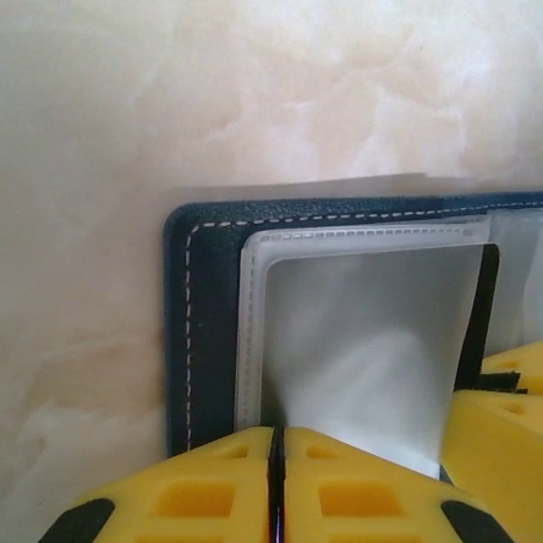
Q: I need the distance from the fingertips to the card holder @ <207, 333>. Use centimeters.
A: About 3 centimeters from the card holder @ <207, 333>.
